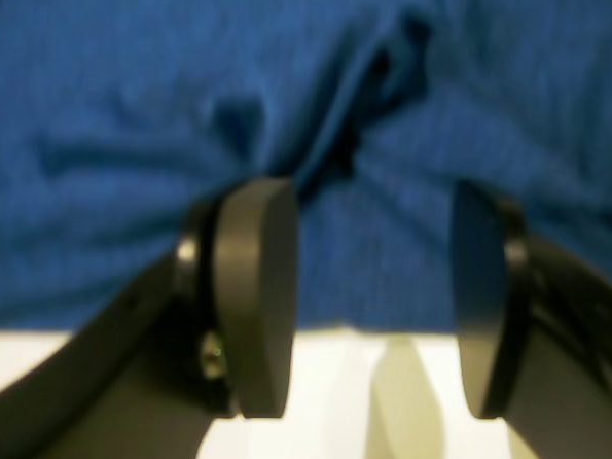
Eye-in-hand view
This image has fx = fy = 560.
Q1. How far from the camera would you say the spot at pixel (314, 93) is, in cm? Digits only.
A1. 22.1

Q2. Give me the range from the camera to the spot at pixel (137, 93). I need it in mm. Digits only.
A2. 286

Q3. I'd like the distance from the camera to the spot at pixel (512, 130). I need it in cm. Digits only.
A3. 19.7

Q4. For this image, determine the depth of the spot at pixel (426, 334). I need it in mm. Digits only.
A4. 199

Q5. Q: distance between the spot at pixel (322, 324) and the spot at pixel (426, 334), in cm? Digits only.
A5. 3.9

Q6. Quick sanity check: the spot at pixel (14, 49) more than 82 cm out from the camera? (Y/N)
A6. N.

